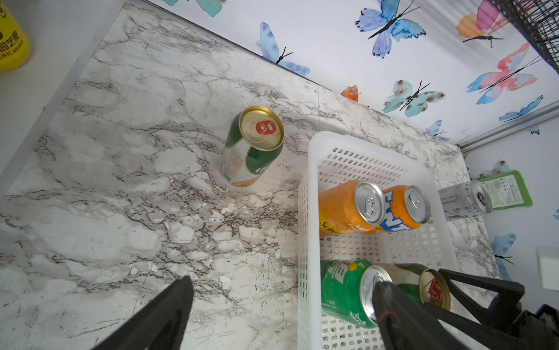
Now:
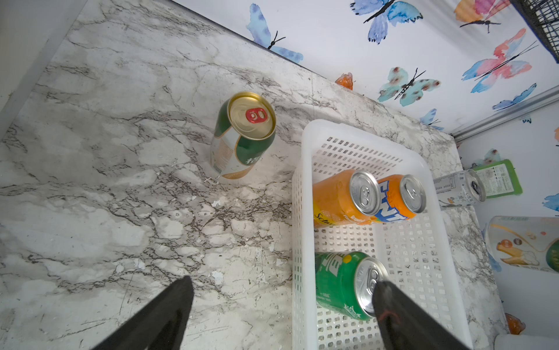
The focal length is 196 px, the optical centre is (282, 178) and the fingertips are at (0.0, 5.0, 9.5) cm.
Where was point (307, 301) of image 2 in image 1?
[312, 307]
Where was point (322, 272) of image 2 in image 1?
[327, 279]
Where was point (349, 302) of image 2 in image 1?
[355, 310]
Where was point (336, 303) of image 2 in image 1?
[341, 311]
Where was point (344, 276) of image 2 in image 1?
[350, 284]
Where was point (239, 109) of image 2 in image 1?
[250, 122]
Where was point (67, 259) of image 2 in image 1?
[87, 260]
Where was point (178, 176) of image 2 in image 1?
[190, 184]
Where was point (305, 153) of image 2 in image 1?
[311, 163]
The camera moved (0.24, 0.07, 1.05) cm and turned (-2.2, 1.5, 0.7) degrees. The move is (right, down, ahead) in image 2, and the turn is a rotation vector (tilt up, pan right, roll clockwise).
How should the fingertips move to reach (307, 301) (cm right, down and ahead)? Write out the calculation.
Same point in image 1: (312, 307)
Lens distortion: small
Without the rotation = (312, 307) rotated by (2.2, -1.5, -0.7) degrees = (308, 296)
Disparity in y = 296 - 301 = -5 px, too small to triangulate
Estimated depth ≈ 18.2 cm
Right of the camera ≈ 2.3 cm
Down from the camera ≈ 10.7 cm
From the fingertips = (right, down, depth) - fingertips = (2.3, 10.7, 18.2) - (0.0, 5.0, 9.5) = (2.3, 5.7, 8.7) cm
Would closing now pinch that exact spot? no
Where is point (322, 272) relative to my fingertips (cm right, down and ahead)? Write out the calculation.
Same point in image 1: (327, 279)
Lens distortion: small
Without the rotation = (327, 279) rotated by (2.2, -1.5, -0.7) degrees = (322, 269)
Disparity in y = 269 - 272 = -3 px, too small to triangulate
Estimated depth ≈ 23.3 cm
Right of the camera ≈ 4.7 cm
Down from the camera ≈ 10.4 cm
From the fingertips = (right, down, depth) - fingertips = (4.7, 10.4, 23.3) - (0.0, 5.0, 9.5) = (4.7, 5.4, 13.8) cm
Would closing now pinch that exact spot? no
